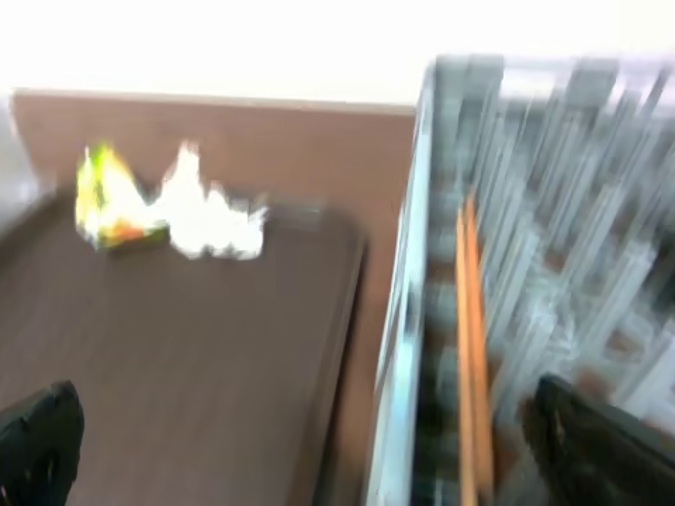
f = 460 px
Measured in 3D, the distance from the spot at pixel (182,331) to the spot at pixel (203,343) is 20 mm.
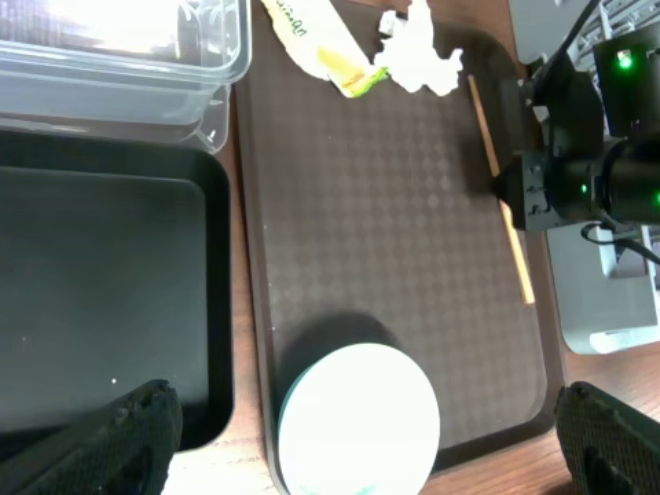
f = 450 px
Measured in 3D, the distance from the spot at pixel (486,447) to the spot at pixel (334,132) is 306 mm.
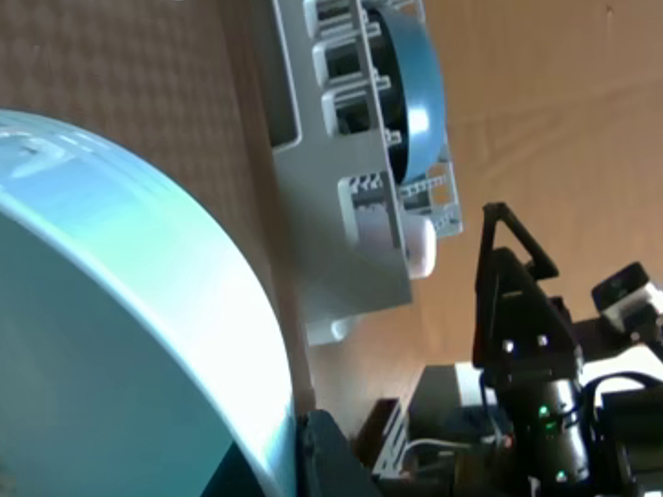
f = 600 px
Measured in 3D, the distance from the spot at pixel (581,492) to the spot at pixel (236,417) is 467 mm.
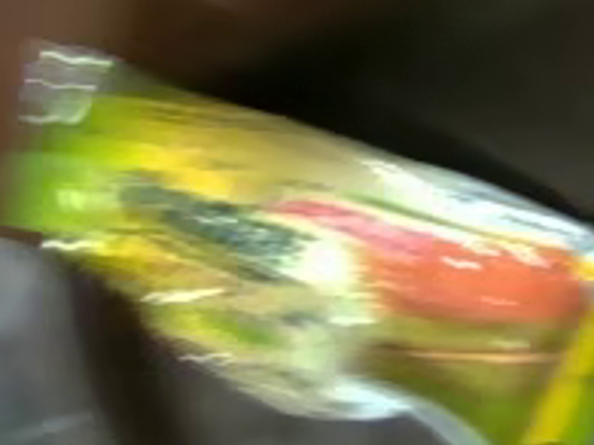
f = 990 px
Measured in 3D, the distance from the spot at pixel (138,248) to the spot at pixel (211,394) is 37 mm.
